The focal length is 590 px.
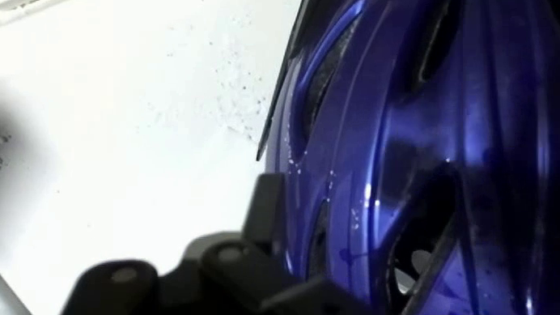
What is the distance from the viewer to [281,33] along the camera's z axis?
311mm

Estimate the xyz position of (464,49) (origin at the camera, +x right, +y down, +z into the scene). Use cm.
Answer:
(6.0, -3.5, 18.5)

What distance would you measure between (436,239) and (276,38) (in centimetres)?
16.0

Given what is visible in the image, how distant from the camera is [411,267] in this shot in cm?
19.6

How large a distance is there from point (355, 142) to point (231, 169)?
6.94 inches

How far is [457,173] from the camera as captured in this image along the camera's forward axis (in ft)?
0.582

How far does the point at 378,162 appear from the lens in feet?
0.625

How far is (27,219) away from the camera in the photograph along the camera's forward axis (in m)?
0.419

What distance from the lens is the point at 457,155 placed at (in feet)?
0.582

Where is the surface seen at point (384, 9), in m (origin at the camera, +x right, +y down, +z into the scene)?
(0.037, -0.053, 0.207)

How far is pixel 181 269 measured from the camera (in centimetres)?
12.2

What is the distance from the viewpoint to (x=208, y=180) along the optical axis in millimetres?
372

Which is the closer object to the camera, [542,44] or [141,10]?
[542,44]

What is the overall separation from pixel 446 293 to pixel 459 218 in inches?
1.00

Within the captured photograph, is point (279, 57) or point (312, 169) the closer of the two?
point (312, 169)

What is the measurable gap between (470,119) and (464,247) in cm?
4.0

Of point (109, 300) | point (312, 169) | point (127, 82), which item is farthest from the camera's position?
point (127, 82)

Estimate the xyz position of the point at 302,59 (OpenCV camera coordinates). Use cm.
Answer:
(0.9, -4.0, 24.1)

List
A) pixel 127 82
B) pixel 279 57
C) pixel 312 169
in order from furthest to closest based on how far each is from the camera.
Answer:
pixel 127 82 → pixel 279 57 → pixel 312 169

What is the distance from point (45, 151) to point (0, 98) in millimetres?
41

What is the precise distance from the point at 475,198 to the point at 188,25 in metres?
0.200

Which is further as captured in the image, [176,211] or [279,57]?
[176,211]

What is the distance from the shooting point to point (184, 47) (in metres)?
0.328
